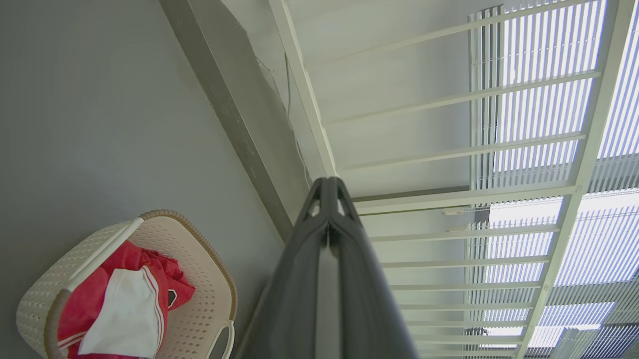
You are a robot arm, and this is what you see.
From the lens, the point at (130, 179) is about 45.0 centimeters away.
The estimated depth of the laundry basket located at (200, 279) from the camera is 48.2 centimeters.
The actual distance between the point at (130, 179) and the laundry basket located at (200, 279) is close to 23.5 centimeters.
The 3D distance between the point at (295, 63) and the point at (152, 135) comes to 42.9 centimeters.
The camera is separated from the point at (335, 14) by 75.4 centimeters.
